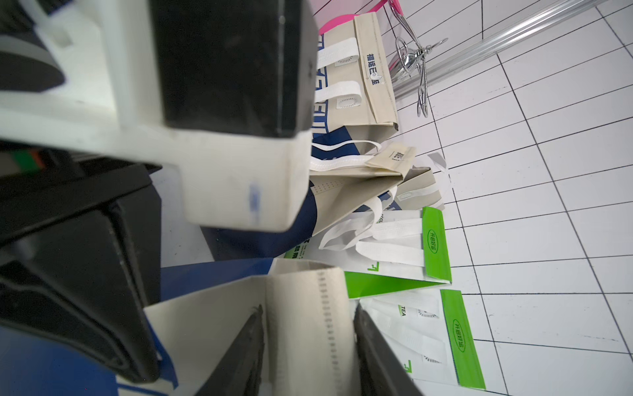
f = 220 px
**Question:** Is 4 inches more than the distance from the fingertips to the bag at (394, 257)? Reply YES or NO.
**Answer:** NO

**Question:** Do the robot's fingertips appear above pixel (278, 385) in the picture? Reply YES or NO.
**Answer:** YES

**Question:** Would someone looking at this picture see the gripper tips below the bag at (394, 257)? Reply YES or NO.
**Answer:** YES

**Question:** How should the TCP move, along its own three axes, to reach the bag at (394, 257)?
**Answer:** 4.7 inches right, then 4.7 inches down, then 7.1 inches forward

